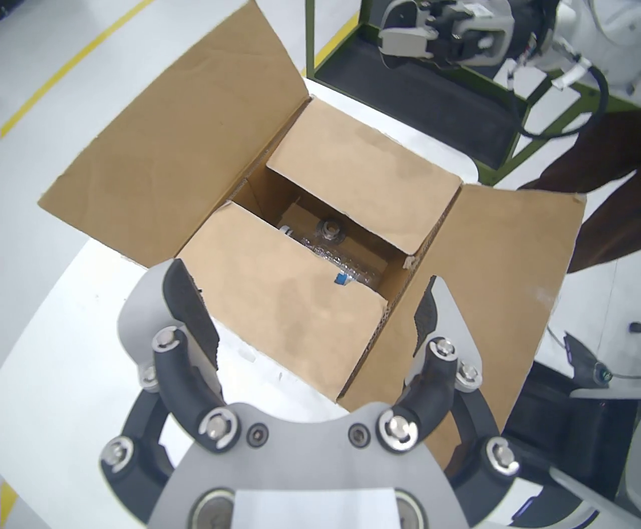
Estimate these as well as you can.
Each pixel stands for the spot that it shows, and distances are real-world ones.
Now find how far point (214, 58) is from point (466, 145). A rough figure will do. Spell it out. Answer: Seventy-nine centimetres
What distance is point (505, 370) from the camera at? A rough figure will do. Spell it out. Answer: Eighteen centimetres
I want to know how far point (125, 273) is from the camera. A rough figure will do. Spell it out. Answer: Forty-two centimetres
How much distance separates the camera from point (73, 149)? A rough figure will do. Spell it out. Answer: One hundred twenty centimetres
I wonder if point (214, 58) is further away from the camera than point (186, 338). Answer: Yep
